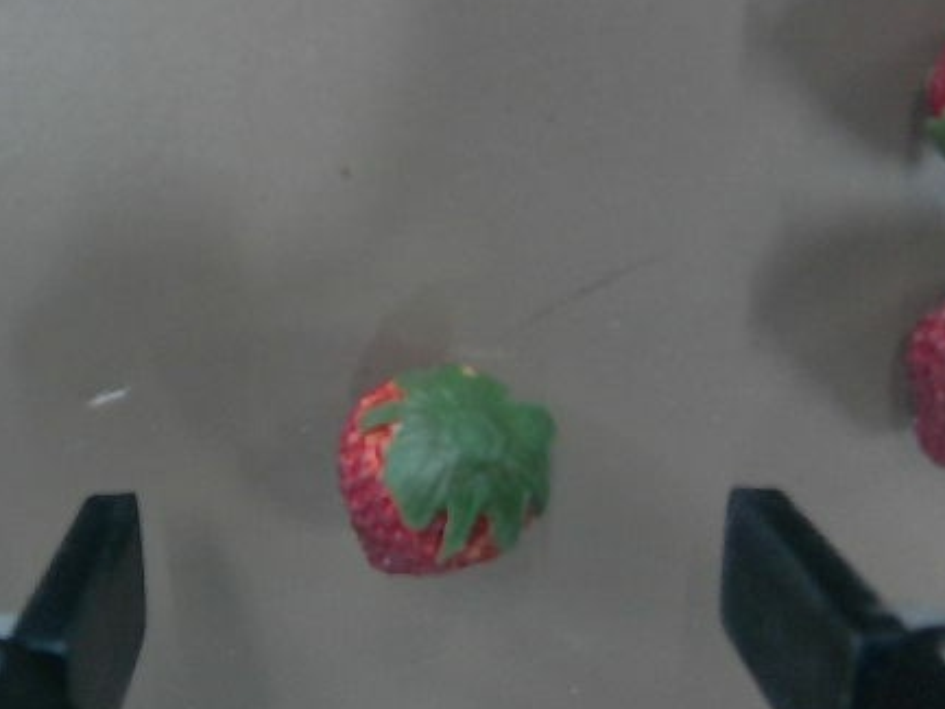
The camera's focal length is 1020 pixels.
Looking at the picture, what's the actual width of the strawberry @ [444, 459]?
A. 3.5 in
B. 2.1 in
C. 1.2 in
C.

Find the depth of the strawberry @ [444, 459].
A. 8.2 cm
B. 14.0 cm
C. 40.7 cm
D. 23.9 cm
B.

